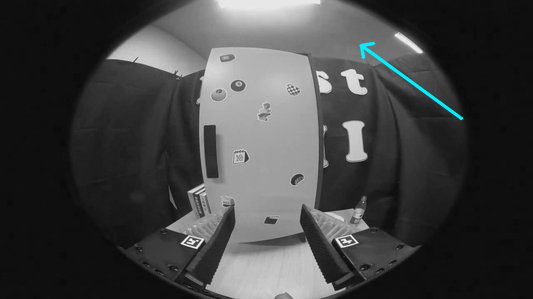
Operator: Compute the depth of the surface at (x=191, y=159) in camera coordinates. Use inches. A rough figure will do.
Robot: 35
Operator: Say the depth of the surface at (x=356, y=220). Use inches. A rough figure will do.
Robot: 21
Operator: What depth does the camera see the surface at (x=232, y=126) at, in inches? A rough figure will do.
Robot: 12
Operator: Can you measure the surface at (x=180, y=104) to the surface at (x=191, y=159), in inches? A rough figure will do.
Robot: 21
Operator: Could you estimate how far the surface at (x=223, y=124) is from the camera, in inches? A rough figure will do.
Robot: 12
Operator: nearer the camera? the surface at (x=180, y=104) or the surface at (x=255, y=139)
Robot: surface at (x=255, y=139)
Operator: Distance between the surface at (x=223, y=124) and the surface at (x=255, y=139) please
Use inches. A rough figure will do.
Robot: 3
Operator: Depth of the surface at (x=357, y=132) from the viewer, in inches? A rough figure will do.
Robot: 28
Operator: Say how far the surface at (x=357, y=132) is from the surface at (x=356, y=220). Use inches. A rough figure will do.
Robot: 23
